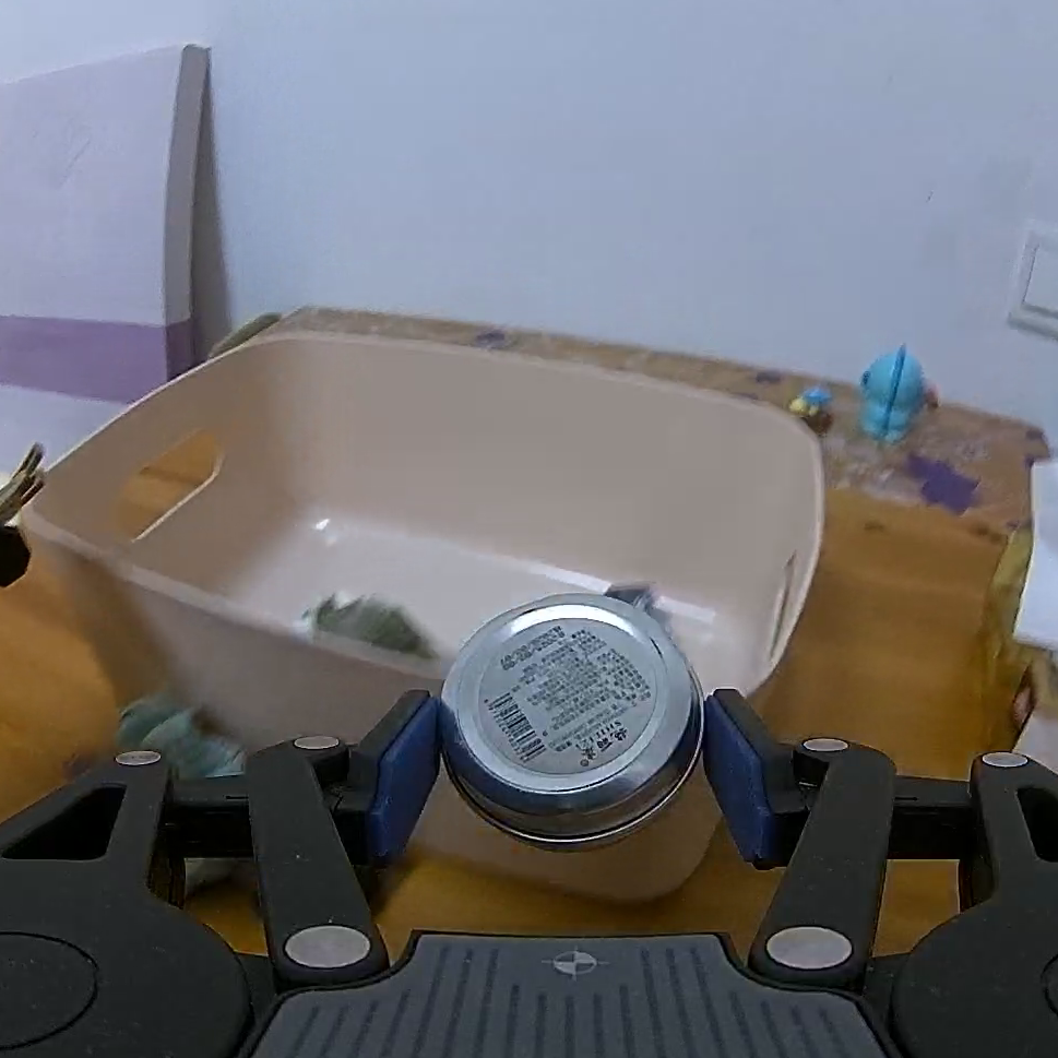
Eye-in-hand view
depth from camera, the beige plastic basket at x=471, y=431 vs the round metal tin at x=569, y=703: farther
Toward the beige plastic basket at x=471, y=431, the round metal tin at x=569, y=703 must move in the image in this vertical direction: up.
